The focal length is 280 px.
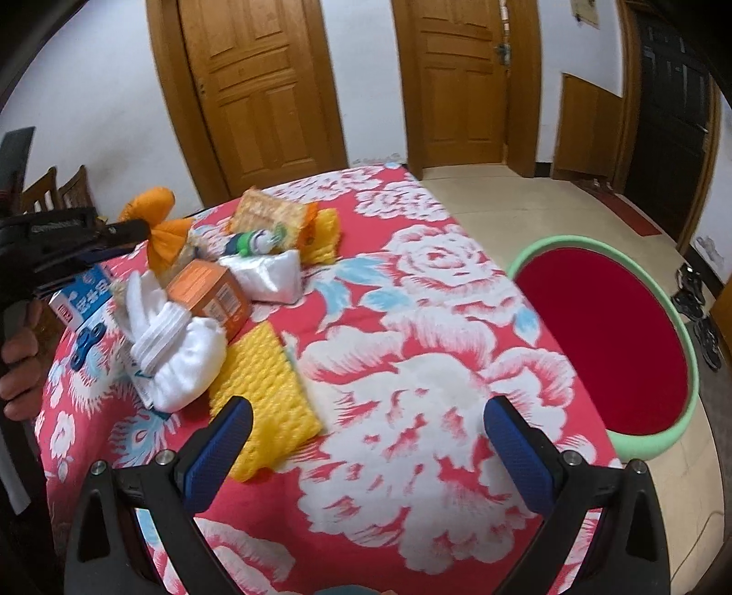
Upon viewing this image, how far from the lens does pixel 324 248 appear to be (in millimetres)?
222

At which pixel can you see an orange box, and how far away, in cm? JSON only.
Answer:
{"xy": [211, 293], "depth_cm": 16.0}

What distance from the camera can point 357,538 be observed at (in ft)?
0.321

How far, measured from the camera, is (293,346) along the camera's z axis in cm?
17.5

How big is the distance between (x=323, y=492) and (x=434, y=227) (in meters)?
0.231

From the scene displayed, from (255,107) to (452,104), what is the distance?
1.304m

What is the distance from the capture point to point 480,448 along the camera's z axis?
118 mm

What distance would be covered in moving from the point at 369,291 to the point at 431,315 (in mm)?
48

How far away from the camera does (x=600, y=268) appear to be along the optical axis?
24.7cm

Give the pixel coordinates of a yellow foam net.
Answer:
(266, 385)

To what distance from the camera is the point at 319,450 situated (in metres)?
0.130

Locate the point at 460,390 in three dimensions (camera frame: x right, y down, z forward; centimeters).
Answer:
(5.0, 3.8, 14.1)

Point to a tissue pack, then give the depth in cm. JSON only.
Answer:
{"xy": [270, 275], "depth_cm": 18.8}

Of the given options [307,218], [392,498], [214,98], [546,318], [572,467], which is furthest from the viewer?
[214,98]

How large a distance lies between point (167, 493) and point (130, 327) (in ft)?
0.438

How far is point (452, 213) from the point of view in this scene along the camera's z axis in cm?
132.4

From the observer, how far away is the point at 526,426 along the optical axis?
8.2 centimetres

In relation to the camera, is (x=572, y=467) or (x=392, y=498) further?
(x=392, y=498)

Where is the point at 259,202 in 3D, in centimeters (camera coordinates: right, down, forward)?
(-9.3, -10.0, 21.6)

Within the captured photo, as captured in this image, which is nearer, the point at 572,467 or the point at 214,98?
the point at 572,467

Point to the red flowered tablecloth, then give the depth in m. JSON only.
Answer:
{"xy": [435, 348], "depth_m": 0.161}
